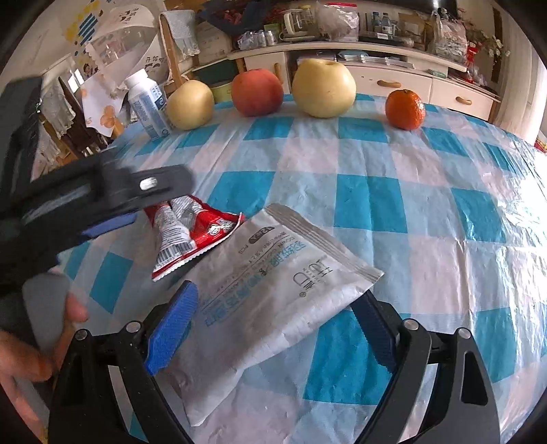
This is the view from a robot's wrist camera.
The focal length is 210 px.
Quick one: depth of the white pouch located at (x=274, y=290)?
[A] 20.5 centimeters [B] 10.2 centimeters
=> B
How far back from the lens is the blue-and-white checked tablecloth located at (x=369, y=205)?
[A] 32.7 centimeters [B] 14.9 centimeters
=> B
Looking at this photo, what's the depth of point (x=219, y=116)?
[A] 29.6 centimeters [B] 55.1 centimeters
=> A
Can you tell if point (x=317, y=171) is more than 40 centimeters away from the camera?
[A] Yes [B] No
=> B
